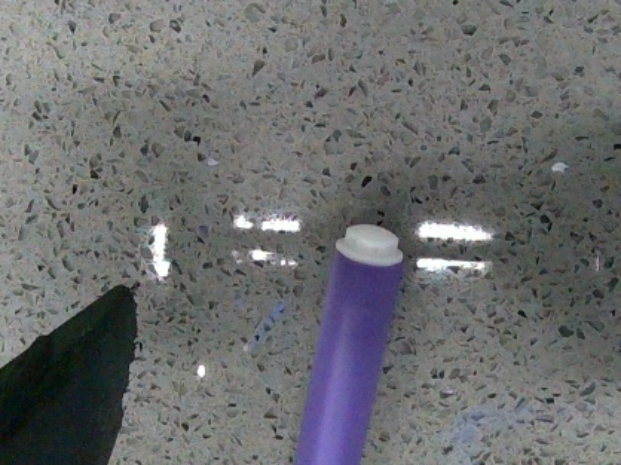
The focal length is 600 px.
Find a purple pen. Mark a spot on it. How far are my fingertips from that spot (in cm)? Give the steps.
Where the fingertips would meet: pixel (375, 307), depth ≈ 10.2 cm
Purple pen: pixel (346, 382), depth ≈ 12.7 cm
Forward = object depth − fingertip depth = 12.7 − 10.2 = 2.5 cm
Right of the fingertips ≈ -0.4 cm
Down from the fingertips ≈ 2.1 cm
Straight-line distance = √(forward² + right² + down²) = √(2.5² + (-0.4)² + 2.1²) = 3.3 cm
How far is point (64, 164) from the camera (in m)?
0.132
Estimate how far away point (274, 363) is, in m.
0.136
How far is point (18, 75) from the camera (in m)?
0.131
